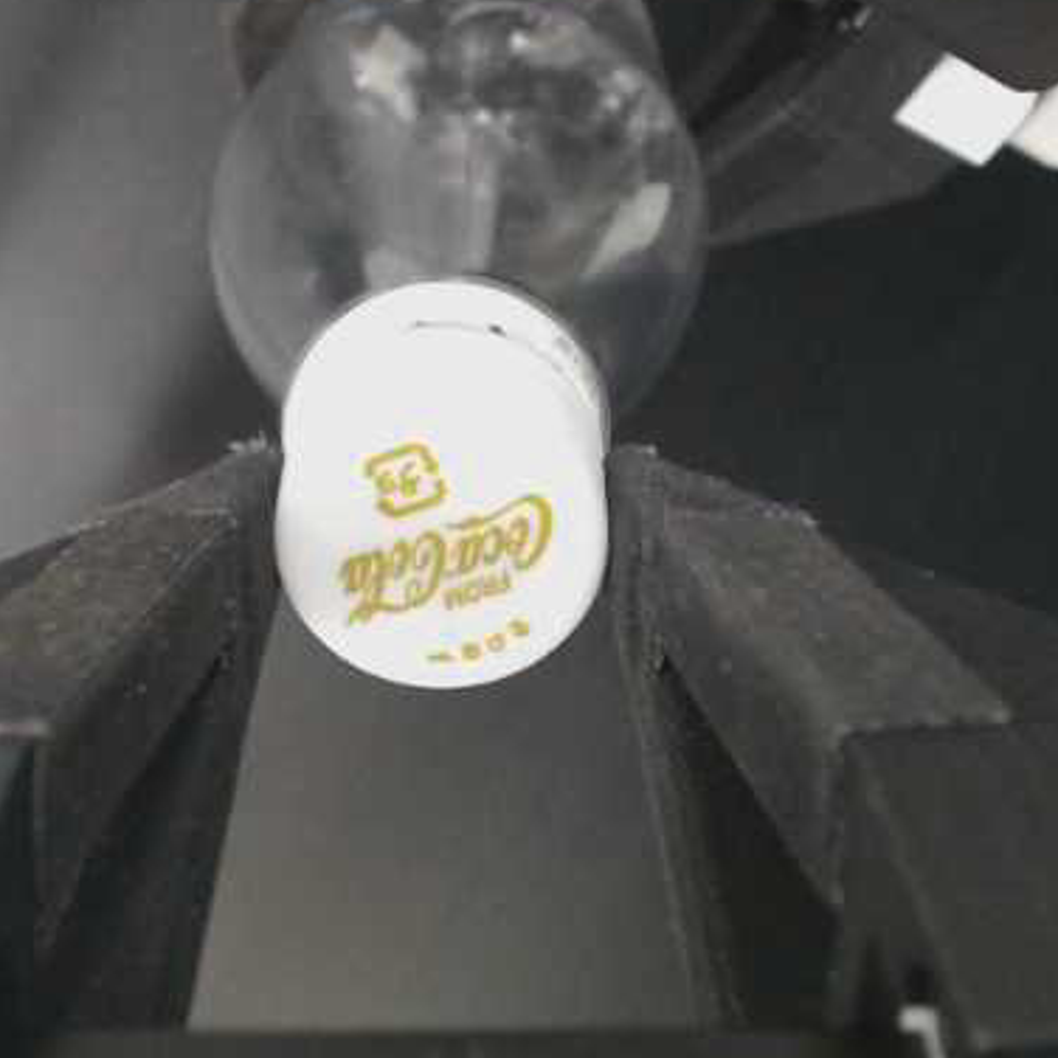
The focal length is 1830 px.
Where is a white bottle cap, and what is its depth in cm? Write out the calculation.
Location: (443, 505)
Opposite edges: (441, 282), (441, 687)
Size in pixels = 687 - 282 = 405 px
Physical size ≈ 3.8 cm
Depth = focal length * physical size / size in pixels = 1830 * 3.8 / 405 = 17.2 cm
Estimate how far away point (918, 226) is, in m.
0.357
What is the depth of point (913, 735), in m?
0.087
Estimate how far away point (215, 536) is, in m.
0.129
